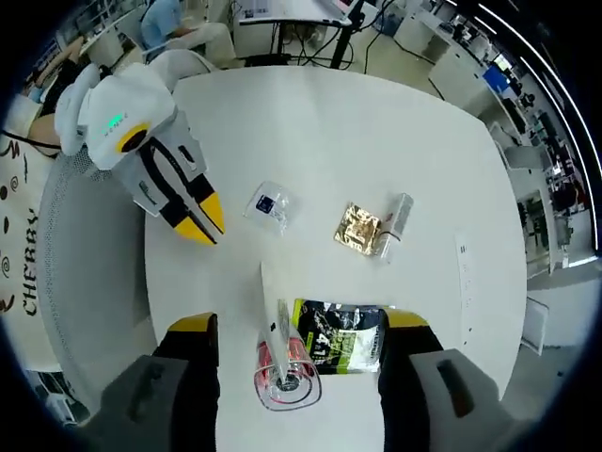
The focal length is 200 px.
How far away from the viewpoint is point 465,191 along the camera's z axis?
360mm

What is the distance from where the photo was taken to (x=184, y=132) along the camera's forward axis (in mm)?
142

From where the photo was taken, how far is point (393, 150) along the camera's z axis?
1.125 ft

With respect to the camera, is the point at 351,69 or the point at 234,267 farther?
the point at 351,69

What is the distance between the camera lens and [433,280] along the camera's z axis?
29.5cm

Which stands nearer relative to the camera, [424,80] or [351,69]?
[351,69]

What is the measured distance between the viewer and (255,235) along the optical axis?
27.1 cm

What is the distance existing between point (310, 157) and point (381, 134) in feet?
0.56

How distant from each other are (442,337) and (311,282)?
1.007ft

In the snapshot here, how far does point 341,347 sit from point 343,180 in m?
0.26

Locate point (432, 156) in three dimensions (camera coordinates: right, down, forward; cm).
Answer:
(30.8, -16.0, 36.1)

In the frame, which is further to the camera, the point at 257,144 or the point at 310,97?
the point at 310,97

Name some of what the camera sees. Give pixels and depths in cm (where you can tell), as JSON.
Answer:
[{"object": "clear packet", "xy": [267, 201]}, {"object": "small white tube", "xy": [397, 215], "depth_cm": 28.0}, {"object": "dark printed sachet", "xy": [339, 341], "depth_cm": 24.8}, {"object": "gold sachet", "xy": [356, 228], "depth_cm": 29.3}]

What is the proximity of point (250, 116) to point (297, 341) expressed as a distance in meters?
0.35

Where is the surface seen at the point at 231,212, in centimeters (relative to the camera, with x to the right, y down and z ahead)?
(-9.4, -2.0, 27.3)

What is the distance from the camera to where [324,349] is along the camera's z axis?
0.24 metres

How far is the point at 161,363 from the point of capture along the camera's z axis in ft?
0.15

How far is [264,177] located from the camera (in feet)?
0.96
